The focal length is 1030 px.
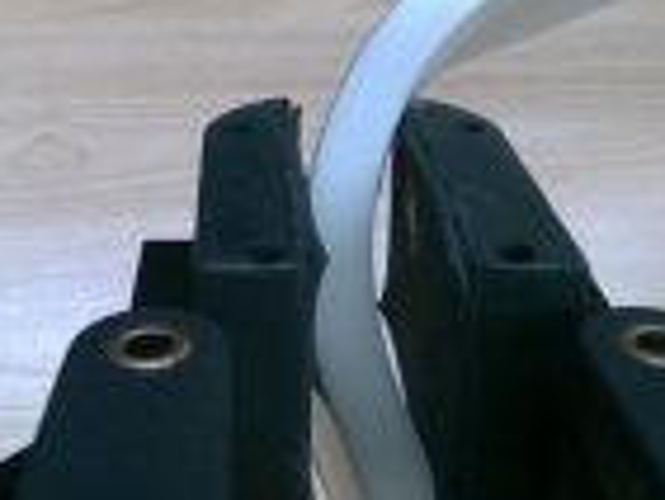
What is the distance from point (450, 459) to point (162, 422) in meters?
0.03

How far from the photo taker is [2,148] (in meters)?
0.28

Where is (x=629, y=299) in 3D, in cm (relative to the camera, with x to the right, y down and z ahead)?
(8.0, 1.3, 28.9)

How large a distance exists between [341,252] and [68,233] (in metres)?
0.19

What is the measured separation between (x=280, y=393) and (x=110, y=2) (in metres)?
0.25

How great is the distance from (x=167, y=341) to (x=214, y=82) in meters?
0.23

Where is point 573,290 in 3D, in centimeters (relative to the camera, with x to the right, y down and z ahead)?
(1.8, 0.3, 7.9)

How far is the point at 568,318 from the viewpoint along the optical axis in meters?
0.08

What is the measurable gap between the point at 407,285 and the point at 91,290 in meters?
0.18

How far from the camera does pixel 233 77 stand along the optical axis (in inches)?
11.77

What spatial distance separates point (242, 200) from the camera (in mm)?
88

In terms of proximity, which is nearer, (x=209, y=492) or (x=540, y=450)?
(x=209, y=492)

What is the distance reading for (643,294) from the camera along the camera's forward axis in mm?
291

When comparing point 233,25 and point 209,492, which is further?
point 233,25

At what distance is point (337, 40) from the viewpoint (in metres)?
0.31

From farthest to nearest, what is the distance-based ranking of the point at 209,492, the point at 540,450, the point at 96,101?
the point at 96,101
the point at 540,450
the point at 209,492

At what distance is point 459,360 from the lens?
80mm

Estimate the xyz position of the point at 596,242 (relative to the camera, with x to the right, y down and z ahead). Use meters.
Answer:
(0.073, -0.003, 0.295)

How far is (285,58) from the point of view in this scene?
1.001ft

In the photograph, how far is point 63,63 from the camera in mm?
291

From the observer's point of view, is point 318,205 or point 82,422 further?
point 318,205

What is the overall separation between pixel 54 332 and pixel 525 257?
198 millimetres

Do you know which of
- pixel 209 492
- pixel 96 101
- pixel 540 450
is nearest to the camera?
pixel 209 492
